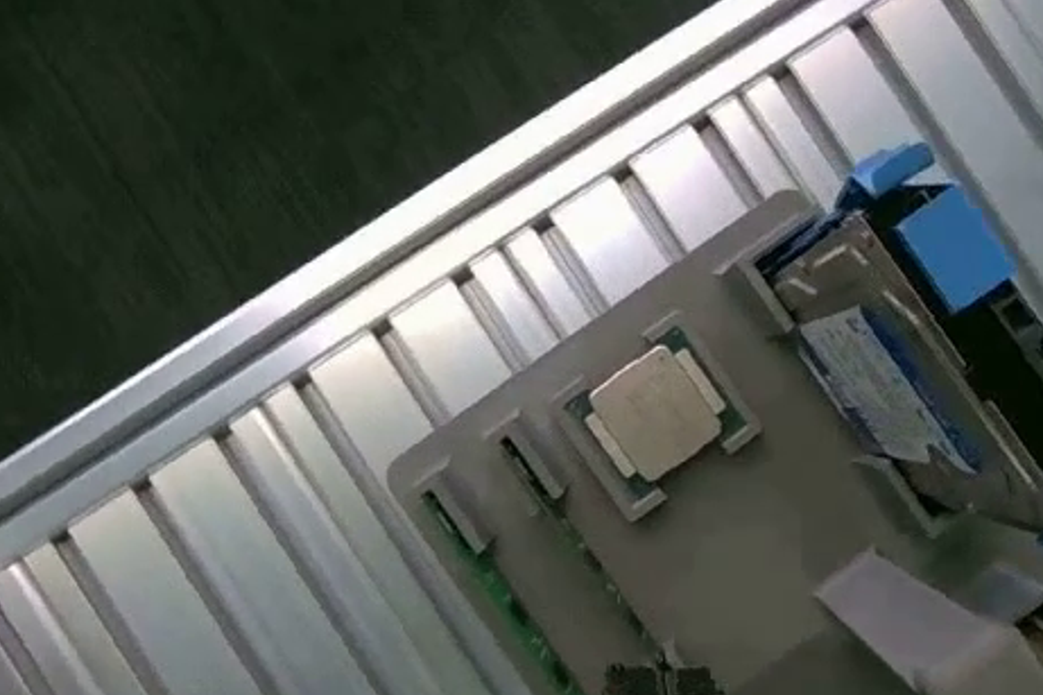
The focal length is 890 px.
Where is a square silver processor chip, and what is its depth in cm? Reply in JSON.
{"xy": [664, 413], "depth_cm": 35.0}
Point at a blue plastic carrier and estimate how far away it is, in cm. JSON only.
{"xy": [960, 254], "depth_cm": 21.4}
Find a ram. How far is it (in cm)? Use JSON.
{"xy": [503, 587], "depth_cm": 35.2}
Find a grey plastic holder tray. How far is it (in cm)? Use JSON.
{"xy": [768, 567], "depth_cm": 36.2}
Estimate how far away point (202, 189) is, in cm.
121.3
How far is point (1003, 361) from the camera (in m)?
0.22
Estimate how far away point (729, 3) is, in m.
0.38
